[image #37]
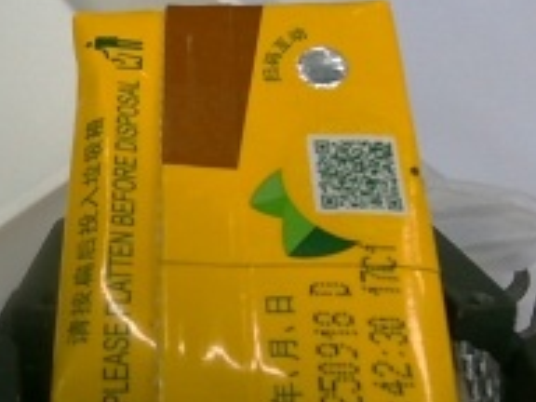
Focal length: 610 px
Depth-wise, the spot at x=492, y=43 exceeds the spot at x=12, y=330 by 20.8 centimetres.
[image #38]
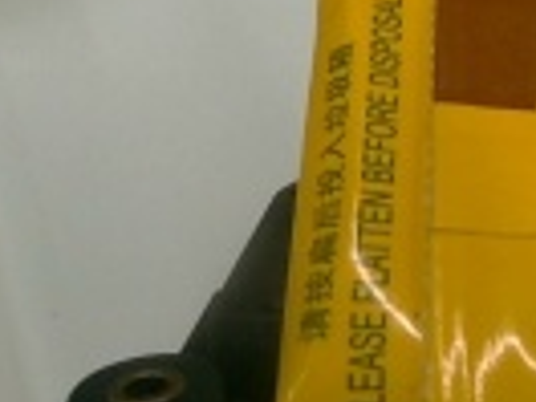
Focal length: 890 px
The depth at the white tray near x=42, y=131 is 32.3 centimetres.
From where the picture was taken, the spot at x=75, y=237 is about 30.5 centimetres away.
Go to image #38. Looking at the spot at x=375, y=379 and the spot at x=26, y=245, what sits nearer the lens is the spot at x=375, y=379.
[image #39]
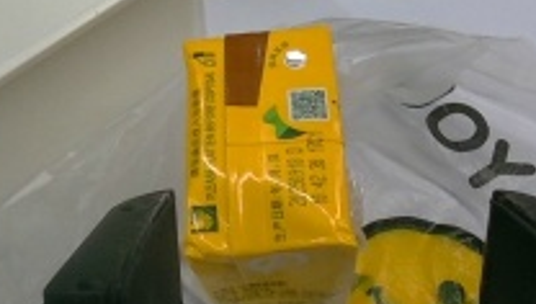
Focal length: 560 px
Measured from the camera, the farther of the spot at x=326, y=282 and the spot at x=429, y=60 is the spot at x=429, y=60.
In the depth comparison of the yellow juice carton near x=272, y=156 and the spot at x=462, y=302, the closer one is the yellow juice carton near x=272, y=156.
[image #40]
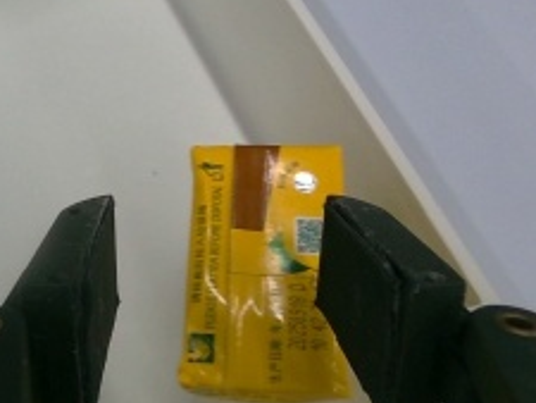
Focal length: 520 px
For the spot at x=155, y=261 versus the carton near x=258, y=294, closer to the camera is the carton near x=258, y=294.
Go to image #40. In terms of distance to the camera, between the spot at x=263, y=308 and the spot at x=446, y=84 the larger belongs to the spot at x=446, y=84.
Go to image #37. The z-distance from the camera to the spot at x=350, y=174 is 8.0 centimetres.
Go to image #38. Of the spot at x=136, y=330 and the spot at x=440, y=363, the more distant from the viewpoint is the spot at x=136, y=330.
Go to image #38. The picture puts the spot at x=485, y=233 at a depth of 7.4 centimetres.
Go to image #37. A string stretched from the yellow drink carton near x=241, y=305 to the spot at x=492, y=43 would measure 24.7 centimetres.
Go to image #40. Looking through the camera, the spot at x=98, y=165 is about 24.5 centimetres away.
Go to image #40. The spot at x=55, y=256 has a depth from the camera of 7.7 centimetres.
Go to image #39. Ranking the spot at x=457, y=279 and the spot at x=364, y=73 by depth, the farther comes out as the spot at x=457, y=279.
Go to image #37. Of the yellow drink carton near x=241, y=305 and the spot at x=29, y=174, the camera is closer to the yellow drink carton near x=241, y=305.
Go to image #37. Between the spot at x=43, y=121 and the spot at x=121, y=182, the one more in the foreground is the spot at x=121, y=182.
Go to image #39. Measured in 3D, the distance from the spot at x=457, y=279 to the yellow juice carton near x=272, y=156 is 12.7 centimetres.
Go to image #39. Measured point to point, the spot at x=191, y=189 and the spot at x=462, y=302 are 13.8 centimetres apart.
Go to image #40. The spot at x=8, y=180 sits 23.8 centimetres from the camera.
